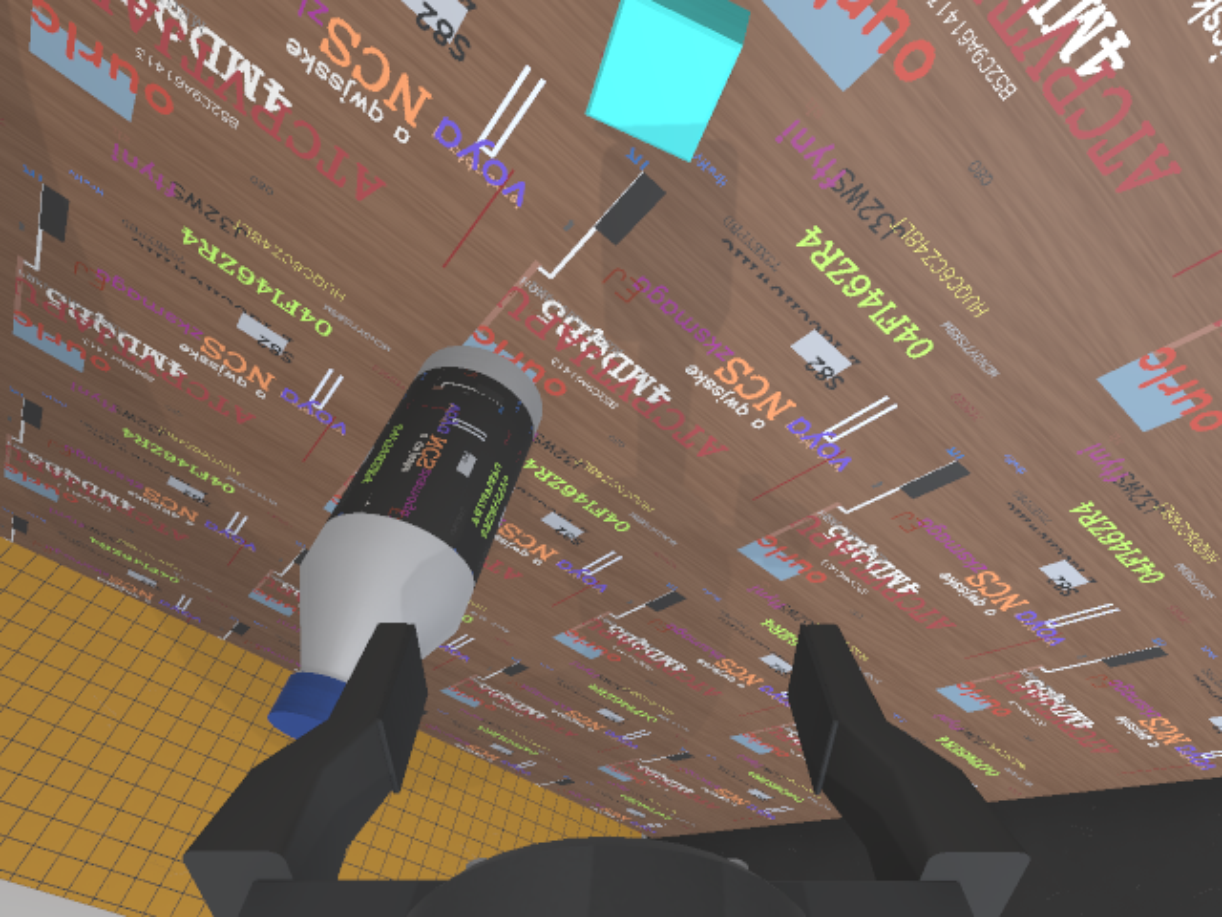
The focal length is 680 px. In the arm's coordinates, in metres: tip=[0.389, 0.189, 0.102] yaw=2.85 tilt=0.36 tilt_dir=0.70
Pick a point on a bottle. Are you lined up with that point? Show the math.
Bottle: at (411, 522)
Going straight down, the gripper lands at: (693, 277)
Error right in the picture ≈ -0.083 m
Error up in the picture ≈ -0.050 m
Picture right, in the arm's axes = (cos(yaw), sin(yaw)) = (cos(2.85), sin(2.85)) = (-0.958, 0.287)
Picture up, in the arm's axes = (-sin(yaw), cos(yaw)) = (-0.287, -0.958)
Move = error right × picture right + error up × picture up = -0.083 × (-0.958, 0.287) + (-0.050) × (-0.287, -0.958) = (0.094, 0.024) m
Target = tip + move = (0.389, 0.189) + (0.094, 0.024) = (0.483, 0.213) m
Length of the move = √(0.094² + 0.024²) = 0.097 m
Lined up (within 0.02 m)? 0.097 ≥ 0.02, so no
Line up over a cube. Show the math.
Cube: at (667, 69)
Going straight down, the gripper lands at: (693, 277)
Error right in the picture ≈ -0.010 m
Error up in the picture ≈ 0.079 m
Picture right, in the arm's axes = (cos(yaw), sin(yaw)) = (cos(2.85), sin(2.85)) = (-0.958, 0.287)
Picture up, in the arm's axes = (-sin(yaw), cos(yaw)) = (-0.287, -0.958)
Move = error right × picture right + error up × picture up = -0.010 × (-0.958, 0.287) + 0.079 × (-0.287, -0.958) = (-0.013, -0.079) m
Target = tip + move = (0.389, 0.189) + (-0.013, -0.079) = (0.376, 0.110) m
Length of the move = √((-0.013)² + (-0.079)²) = 0.080 m
Lined up already (within 0.02 m)? 0.080 ≥ 0.02, so no
